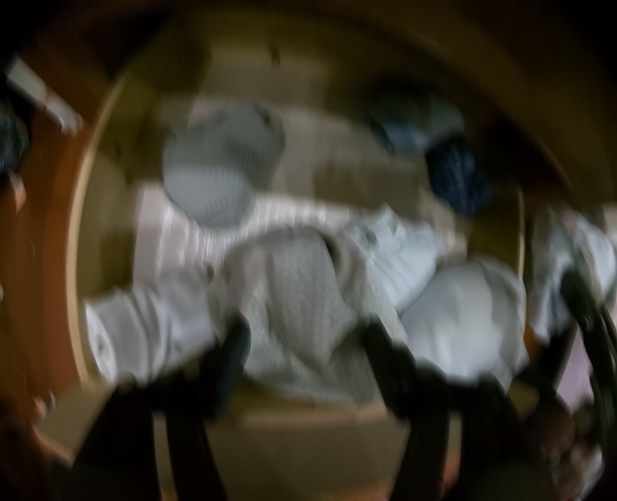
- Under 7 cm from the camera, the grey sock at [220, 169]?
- no
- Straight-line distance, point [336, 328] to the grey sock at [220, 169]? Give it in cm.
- 10.6 cm or so.
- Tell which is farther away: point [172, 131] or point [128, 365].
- I think point [172, 131].
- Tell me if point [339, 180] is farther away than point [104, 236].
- yes
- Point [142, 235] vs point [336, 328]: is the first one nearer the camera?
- no
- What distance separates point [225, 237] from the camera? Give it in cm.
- Maybe 16.2 cm.
